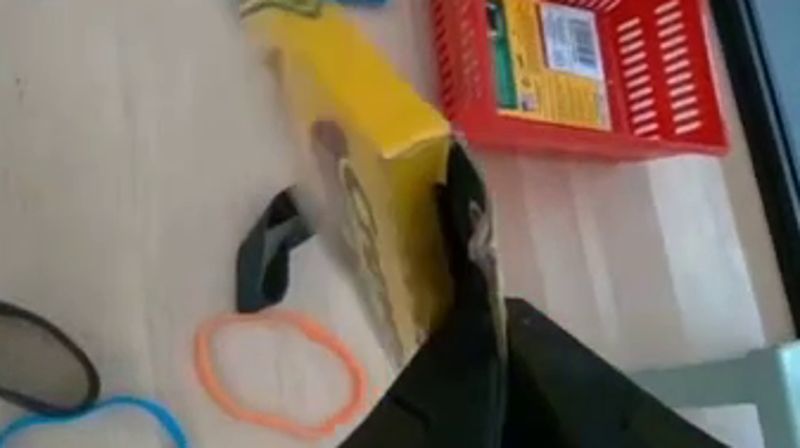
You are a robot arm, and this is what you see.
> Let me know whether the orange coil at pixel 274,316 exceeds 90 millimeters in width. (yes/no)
No
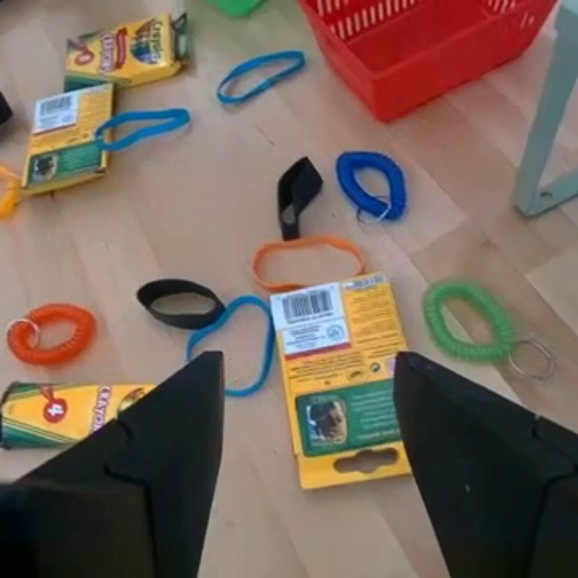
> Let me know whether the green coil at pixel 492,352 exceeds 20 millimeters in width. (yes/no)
Yes
